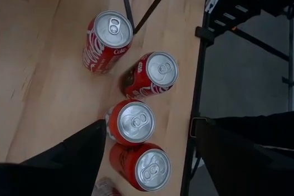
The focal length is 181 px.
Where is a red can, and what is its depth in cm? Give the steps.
Location: (135, 121)
Edges: (111, 137), (150, 109)
Size in the image = √((150 − 111)² + (137 − 109)²) = 48 px
Real size ≈ 6.7 cm
Distance = focal length × real size / size in the image = 181 × 6.7 / 48 = 25.3 cm
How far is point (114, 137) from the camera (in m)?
0.25
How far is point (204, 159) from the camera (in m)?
0.10
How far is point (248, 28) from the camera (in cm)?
184.3
